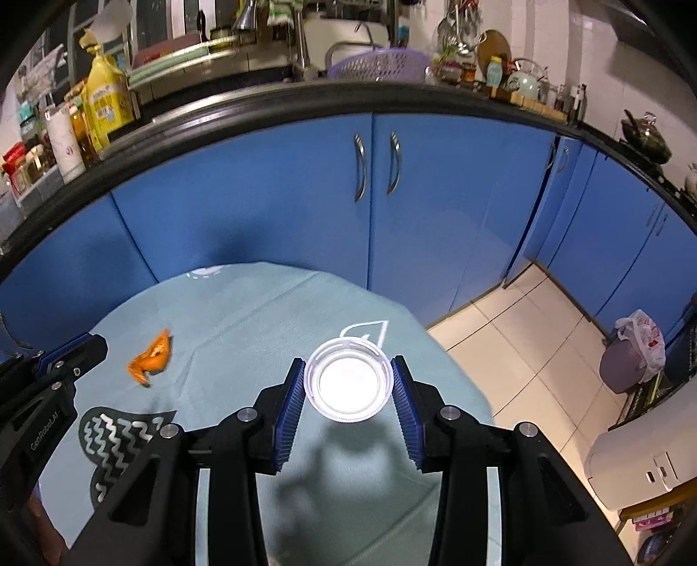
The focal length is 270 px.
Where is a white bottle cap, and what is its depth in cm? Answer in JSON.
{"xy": [349, 380], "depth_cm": 11.5}
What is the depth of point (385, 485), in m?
0.16
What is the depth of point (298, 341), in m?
0.25
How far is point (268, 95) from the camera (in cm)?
26.5
